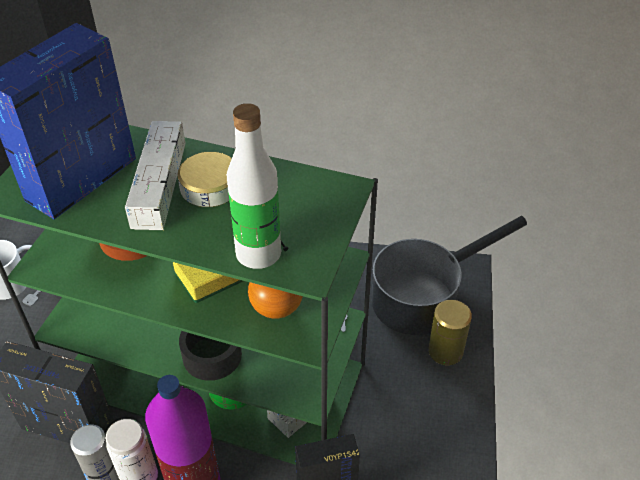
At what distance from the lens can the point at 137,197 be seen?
3.445 ft

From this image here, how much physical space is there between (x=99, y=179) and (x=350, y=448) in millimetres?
541

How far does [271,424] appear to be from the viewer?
138.9cm

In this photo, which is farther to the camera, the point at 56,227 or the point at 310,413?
the point at 310,413

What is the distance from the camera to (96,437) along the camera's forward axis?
1.231m

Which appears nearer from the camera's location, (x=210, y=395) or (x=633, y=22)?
(x=210, y=395)

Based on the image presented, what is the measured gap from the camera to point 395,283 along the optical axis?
1.612 meters

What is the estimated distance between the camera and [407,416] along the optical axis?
1407mm

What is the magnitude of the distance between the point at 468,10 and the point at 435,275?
2629 millimetres

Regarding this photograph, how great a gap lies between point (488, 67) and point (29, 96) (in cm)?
291.1

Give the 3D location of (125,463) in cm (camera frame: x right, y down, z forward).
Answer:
(-30.3, 34.8, 122.7)

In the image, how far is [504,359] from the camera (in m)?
2.495

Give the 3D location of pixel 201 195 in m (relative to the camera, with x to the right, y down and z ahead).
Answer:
(-0.162, -0.061, 1.077)

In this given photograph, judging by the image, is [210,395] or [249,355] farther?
[210,395]

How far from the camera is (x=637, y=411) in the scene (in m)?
2.367

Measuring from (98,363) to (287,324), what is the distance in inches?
19.76

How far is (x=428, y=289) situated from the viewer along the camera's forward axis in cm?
160.1
